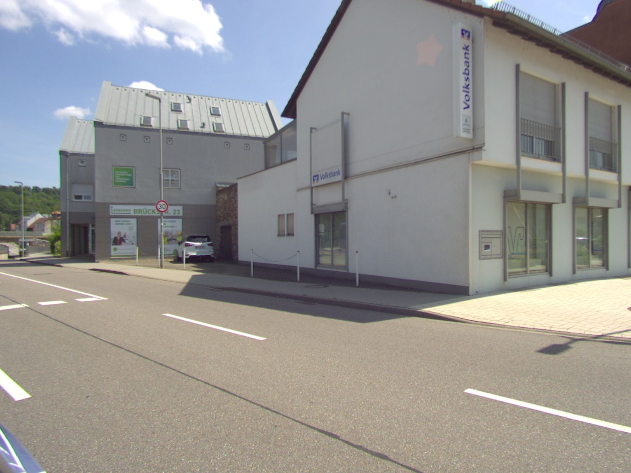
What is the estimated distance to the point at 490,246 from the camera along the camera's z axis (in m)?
9.68

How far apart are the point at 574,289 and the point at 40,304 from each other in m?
12.9

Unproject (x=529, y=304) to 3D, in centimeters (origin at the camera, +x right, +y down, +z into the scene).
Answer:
(442, 135, 831)

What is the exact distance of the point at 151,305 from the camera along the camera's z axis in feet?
31.9

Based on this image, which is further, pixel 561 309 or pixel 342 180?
pixel 342 180

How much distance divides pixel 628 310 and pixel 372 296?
5169mm

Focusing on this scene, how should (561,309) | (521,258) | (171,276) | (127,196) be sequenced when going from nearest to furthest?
(561,309)
(521,258)
(171,276)
(127,196)

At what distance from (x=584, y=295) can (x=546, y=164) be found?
11.0 feet

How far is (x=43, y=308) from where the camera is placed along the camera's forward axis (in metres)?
9.09

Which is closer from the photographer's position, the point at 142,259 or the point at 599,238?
the point at 599,238

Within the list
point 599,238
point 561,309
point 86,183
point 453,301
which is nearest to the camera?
point 561,309

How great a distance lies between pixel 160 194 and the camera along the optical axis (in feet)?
89.7

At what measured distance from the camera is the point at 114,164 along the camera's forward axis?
26502mm

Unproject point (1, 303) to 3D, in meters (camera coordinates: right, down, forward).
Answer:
(-7.34, 1.52, 9.90)

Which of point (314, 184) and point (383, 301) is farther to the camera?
point (314, 184)

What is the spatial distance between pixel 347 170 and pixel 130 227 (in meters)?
18.4

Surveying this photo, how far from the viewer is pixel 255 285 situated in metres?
13.5

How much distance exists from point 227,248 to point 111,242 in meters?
7.13

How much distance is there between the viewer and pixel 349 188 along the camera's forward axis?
13.5 meters

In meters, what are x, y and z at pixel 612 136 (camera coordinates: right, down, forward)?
(9.48, -3.12, 12.76)

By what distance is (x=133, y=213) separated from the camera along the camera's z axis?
2684 centimetres

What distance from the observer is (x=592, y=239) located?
13.5 metres

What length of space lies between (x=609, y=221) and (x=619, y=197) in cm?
119
